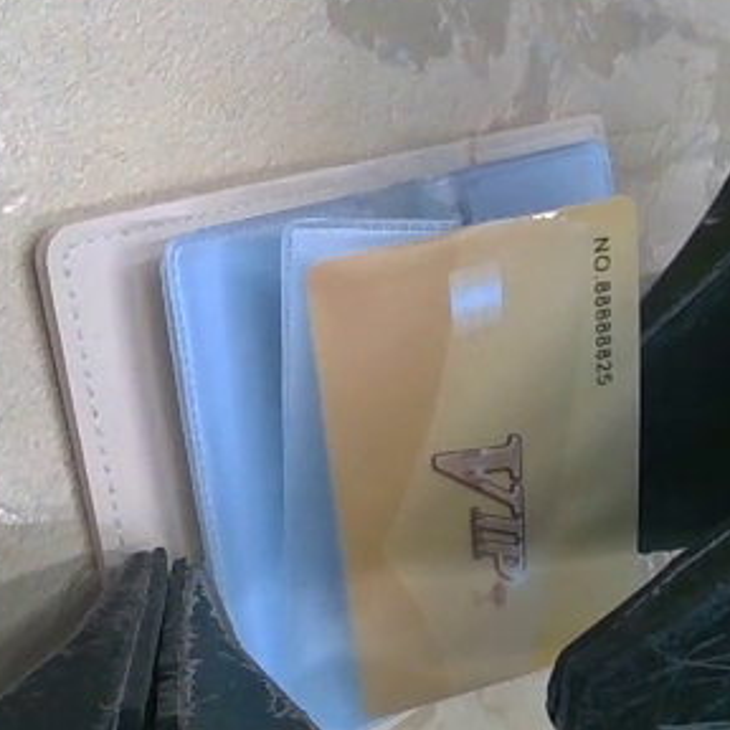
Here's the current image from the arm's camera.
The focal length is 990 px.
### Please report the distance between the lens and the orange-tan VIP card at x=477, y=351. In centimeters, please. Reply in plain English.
The distance from the camera to the orange-tan VIP card at x=477, y=351 is 15.2 centimeters.

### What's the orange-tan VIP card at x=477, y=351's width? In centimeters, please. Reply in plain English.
The width of the orange-tan VIP card at x=477, y=351 is 5.1 centimeters.

